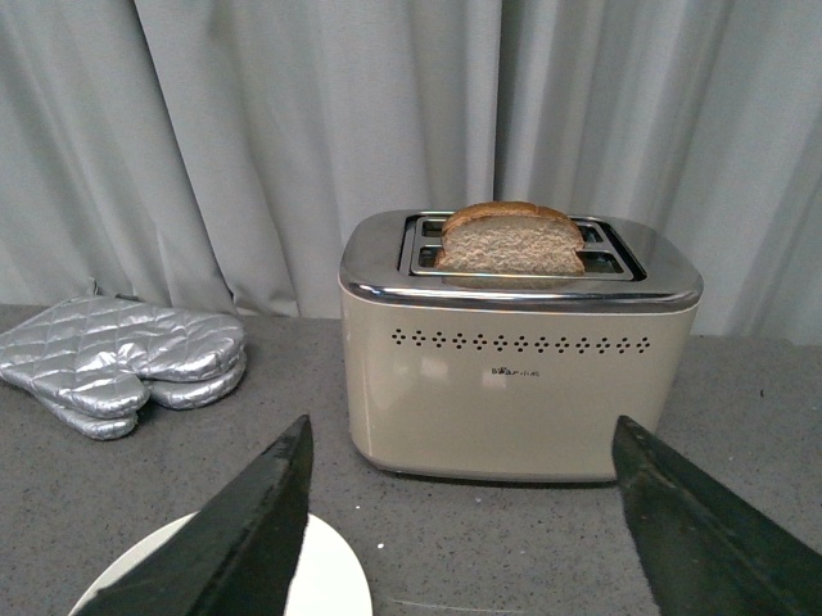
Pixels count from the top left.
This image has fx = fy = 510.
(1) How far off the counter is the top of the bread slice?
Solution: 21 cm
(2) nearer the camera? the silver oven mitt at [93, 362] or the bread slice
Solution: The bread slice
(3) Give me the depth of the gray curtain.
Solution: 52 cm
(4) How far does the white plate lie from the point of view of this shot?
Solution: 34 cm
